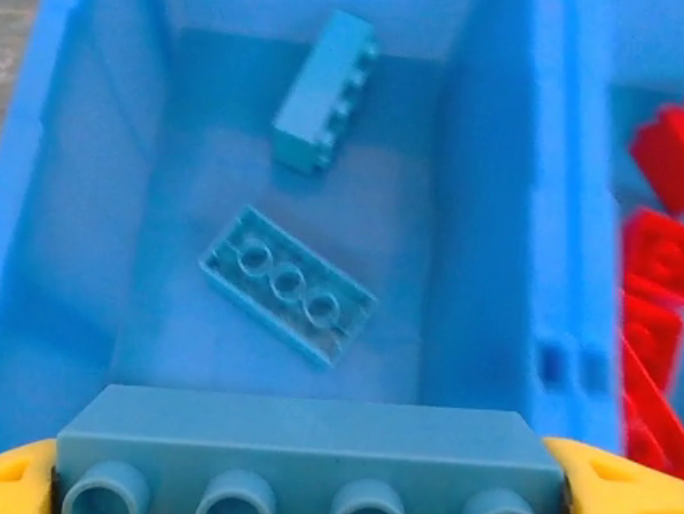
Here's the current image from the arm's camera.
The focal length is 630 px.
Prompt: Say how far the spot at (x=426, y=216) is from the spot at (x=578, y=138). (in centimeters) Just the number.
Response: 11.1

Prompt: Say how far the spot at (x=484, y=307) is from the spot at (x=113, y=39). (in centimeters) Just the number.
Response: 15.0

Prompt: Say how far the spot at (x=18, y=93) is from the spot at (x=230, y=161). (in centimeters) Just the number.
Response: 12.3

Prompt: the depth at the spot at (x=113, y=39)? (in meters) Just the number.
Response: 0.206

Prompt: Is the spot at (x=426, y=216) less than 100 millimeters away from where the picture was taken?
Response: no

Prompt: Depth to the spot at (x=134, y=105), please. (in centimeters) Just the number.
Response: 23.7

